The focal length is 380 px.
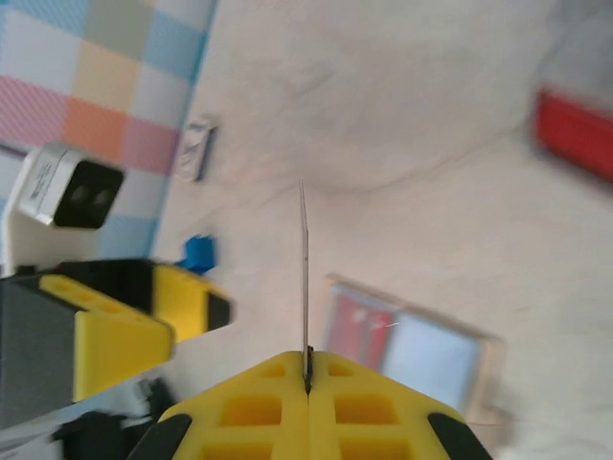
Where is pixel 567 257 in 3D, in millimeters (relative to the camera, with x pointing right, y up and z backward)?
(154, -15, -216)

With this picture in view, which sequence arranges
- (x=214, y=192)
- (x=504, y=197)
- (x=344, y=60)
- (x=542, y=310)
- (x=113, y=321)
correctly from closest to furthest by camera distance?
(x=113, y=321) → (x=542, y=310) → (x=504, y=197) → (x=344, y=60) → (x=214, y=192)

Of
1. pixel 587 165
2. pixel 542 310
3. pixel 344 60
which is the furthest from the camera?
pixel 344 60

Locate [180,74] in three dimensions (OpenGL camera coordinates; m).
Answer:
(-0.214, 0.277, -0.660)

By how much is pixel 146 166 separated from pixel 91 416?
1.352 feet

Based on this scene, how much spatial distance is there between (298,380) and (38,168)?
197mm

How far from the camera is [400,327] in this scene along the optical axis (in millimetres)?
282

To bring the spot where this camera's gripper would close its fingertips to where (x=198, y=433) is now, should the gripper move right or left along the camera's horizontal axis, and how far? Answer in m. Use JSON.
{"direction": "left", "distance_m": 0.018}

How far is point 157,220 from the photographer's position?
726mm

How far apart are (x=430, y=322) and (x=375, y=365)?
2.23 inches

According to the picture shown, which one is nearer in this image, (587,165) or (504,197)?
(587,165)

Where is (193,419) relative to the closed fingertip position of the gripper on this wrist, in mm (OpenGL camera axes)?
(-20, 4, 30)

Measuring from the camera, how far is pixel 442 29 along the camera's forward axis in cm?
29.2

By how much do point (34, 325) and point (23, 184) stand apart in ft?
0.302

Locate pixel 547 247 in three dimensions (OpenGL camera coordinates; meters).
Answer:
(0.147, -0.010, -0.224)

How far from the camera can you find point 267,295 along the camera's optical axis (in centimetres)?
41.4

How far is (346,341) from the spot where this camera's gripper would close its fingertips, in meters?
0.234

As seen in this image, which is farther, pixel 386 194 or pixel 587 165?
pixel 386 194

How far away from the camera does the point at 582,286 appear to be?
8.22 inches

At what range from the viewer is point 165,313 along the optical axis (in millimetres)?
251

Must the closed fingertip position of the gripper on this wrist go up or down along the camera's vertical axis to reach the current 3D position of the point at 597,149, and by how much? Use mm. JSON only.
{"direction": "up", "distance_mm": 74}

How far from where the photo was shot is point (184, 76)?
0.665 m

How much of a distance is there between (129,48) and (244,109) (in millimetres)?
260

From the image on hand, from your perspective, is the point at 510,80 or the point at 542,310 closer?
the point at 542,310

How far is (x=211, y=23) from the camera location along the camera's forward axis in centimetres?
64.8

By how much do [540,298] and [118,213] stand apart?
659 mm

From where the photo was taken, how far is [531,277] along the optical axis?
0.749 feet
